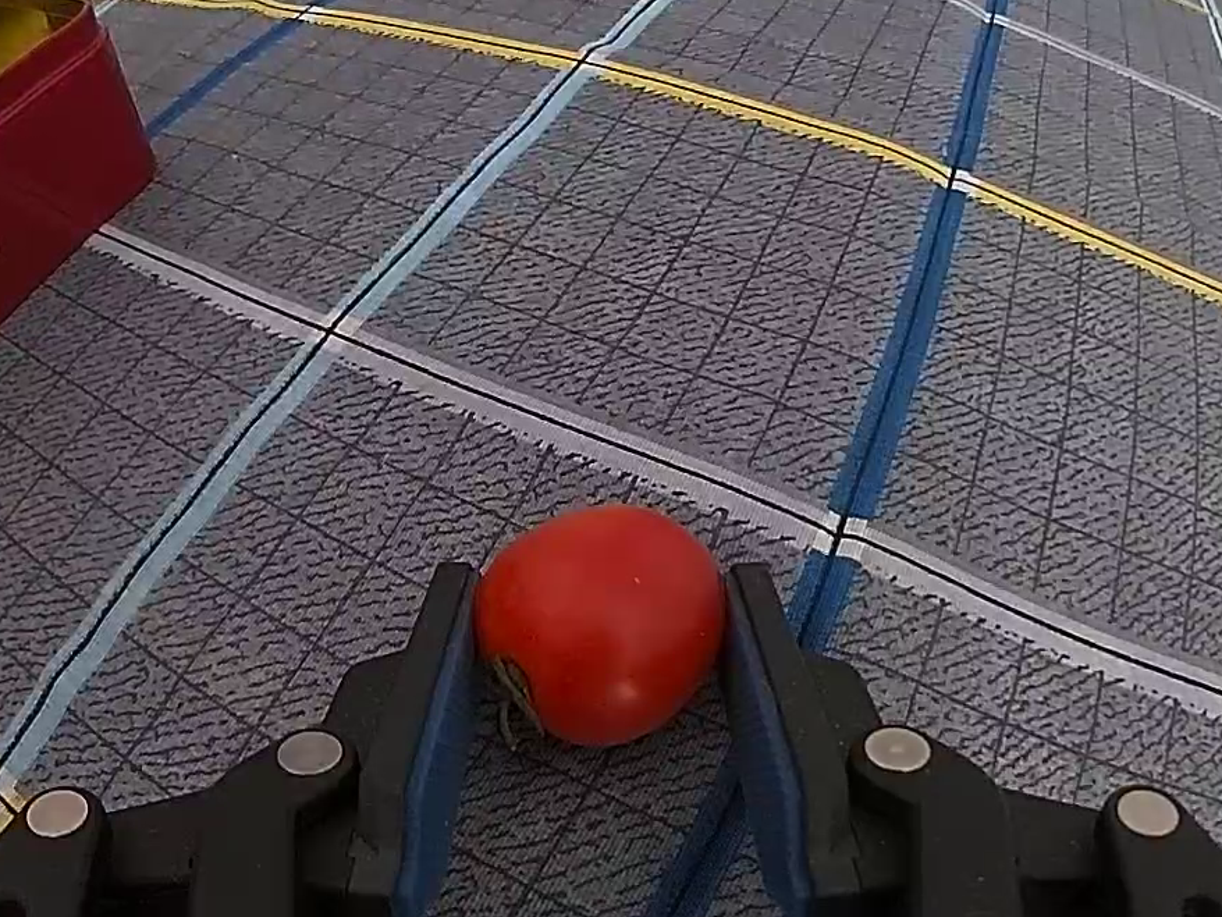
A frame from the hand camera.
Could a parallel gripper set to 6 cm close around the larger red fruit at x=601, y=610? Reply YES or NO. YES
